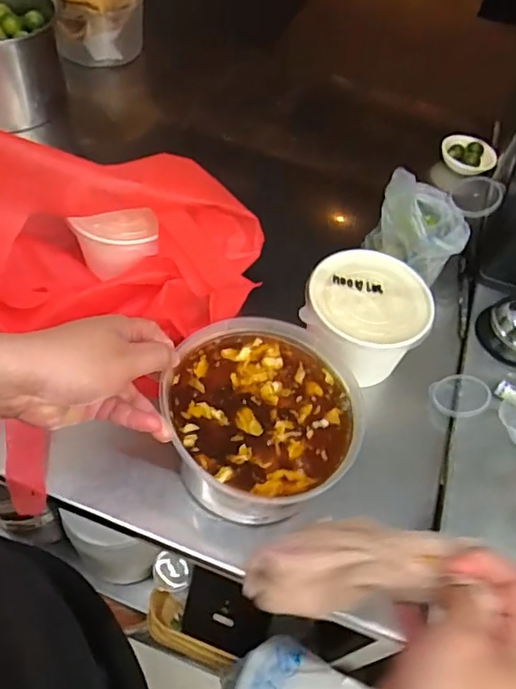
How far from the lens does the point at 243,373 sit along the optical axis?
1.374 feet

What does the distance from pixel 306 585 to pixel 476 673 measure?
11.1 centimetres

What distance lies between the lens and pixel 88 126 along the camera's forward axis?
0.77m

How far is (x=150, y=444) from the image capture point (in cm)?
45.2

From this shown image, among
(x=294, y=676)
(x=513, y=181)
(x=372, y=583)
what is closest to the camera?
(x=372, y=583)

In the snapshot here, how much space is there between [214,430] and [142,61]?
2.150 ft

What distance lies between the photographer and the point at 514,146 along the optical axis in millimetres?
664

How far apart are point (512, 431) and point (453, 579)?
0.22 m

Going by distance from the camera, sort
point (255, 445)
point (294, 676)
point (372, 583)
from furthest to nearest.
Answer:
point (294, 676)
point (255, 445)
point (372, 583)

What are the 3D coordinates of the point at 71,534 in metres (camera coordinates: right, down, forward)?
(-0.193, 0.197, 0.563)

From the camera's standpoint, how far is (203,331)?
0.43 metres

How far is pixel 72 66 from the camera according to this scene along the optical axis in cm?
79.6

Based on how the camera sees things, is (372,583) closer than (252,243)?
Yes

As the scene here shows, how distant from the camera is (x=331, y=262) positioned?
19.32 inches

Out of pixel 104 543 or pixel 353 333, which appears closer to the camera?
pixel 353 333

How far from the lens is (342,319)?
453mm

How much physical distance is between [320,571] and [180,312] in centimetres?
24.1

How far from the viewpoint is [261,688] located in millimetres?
548

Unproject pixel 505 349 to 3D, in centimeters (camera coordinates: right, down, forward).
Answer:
(24.4, 0.5, 53.7)

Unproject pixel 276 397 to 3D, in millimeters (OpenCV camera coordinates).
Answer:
(14, 40, 410)

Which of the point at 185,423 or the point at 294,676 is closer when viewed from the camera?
the point at 185,423

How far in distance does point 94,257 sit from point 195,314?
110 millimetres

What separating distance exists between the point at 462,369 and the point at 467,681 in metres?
0.33
